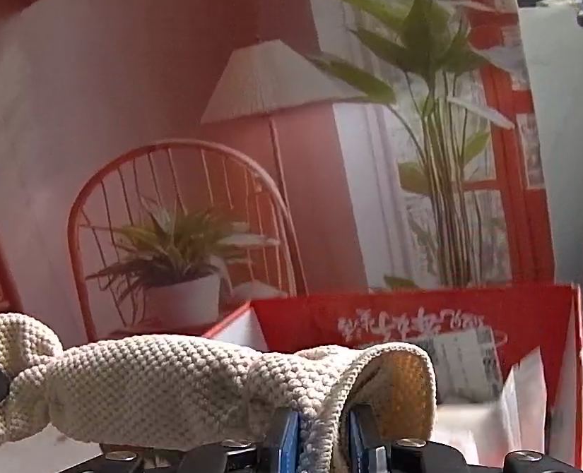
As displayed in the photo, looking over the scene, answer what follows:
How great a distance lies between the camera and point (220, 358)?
0.507 ft

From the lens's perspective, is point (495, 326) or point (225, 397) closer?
point (225, 397)

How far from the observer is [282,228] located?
3.091ft

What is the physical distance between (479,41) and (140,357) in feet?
3.016

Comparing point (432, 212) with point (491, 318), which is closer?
point (491, 318)

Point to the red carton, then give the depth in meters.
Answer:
[493, 320], 0.406 meters

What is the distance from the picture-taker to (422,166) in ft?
3.052

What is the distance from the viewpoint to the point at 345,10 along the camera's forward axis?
87.0 centimetres

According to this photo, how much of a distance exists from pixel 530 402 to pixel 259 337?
0.333 m

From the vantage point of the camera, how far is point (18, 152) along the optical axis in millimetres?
875

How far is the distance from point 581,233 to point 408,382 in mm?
1373

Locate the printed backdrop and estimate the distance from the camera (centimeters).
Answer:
[179,36], 86.2 centimeters

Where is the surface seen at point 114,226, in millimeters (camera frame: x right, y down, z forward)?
(-320, -23, 918)

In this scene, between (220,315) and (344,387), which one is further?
(220,315)

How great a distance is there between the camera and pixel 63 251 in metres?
0.918

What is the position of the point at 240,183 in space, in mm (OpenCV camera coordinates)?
(-89, -94, 921)

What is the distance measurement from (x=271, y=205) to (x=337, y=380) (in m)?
0.803

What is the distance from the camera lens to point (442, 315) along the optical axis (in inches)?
16.80

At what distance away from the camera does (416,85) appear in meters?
0.903
